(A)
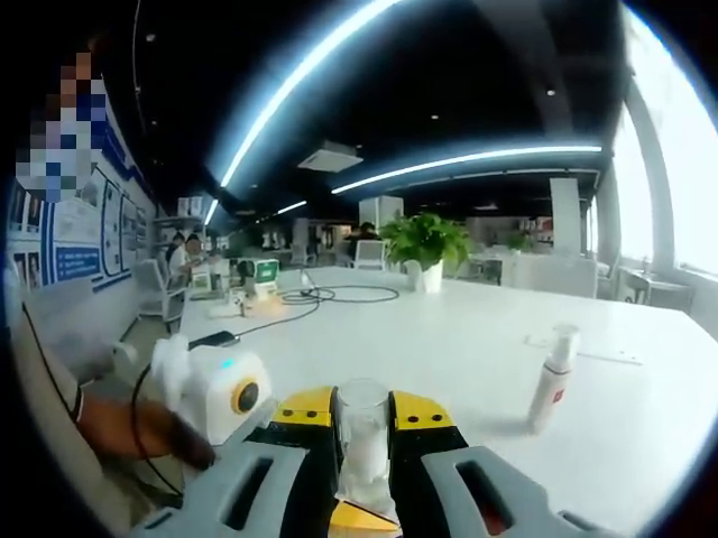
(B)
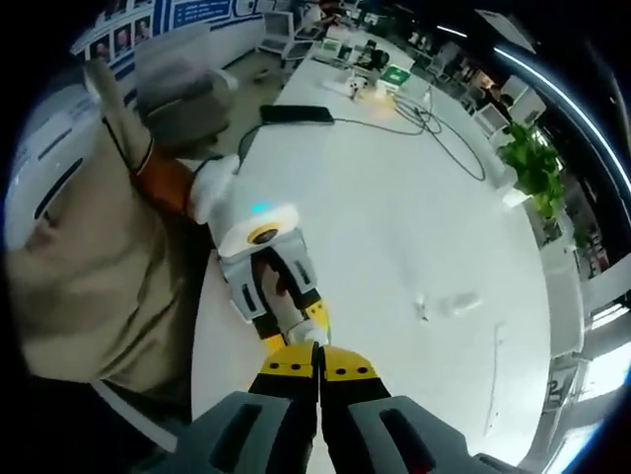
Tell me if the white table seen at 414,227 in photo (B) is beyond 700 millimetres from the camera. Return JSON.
{"result": false}
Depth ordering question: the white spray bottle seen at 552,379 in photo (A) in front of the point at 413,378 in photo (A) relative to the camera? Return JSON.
{"result": true}
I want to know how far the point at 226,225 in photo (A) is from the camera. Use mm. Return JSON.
{"result_mm": 4744}
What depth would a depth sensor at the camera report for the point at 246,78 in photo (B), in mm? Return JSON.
{"result_mm": 1720}
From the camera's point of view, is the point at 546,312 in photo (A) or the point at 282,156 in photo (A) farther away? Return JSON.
{"result": "point at 282,156 in photo (A)"}
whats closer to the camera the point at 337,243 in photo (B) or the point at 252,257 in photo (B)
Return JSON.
{"result": "point at 252,257 in photo (B)"}
